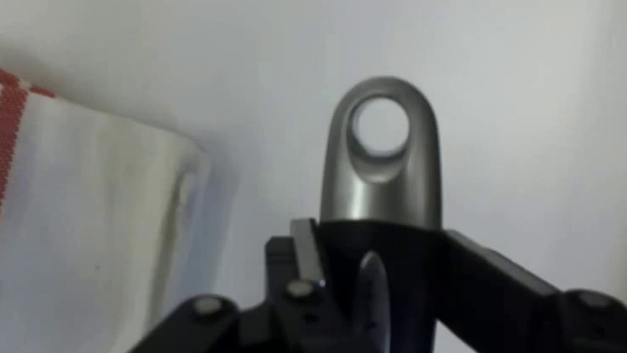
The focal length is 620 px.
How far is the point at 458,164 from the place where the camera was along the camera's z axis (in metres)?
0.268

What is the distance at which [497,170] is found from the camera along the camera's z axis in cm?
26.8

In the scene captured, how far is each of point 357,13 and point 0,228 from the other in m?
0.166

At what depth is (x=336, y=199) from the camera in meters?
0.174

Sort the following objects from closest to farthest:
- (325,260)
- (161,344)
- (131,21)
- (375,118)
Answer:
1. (161,344)
2. (325,260)
3. (375,118)
4. (131,21)

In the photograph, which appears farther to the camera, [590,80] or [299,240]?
[590,80]

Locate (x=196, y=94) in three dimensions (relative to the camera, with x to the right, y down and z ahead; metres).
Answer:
(-0.050, -0.035, 0.262)

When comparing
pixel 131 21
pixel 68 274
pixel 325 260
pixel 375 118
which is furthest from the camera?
pixel 131 21

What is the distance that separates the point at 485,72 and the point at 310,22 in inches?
2.95

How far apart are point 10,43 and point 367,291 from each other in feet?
0.626

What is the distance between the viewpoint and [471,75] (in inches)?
10.48

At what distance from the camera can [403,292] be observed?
166 millimetres

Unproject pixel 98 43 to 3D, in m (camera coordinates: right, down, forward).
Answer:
(-0.091, -0.056, 0.259)

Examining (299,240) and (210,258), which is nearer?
(299,240)

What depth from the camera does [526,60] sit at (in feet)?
0.875

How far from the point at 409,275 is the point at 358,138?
0.133 feet

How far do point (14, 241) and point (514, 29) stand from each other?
21.7cm

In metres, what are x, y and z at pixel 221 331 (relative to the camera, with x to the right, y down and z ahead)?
(-0.016, 0.028, 0.110)

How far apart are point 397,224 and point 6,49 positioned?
18.9cm

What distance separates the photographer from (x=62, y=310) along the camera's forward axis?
9.23 inches

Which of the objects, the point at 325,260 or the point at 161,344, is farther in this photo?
the point at 325,260

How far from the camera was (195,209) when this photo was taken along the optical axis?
0.251 metres

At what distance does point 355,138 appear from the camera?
0.579 ft
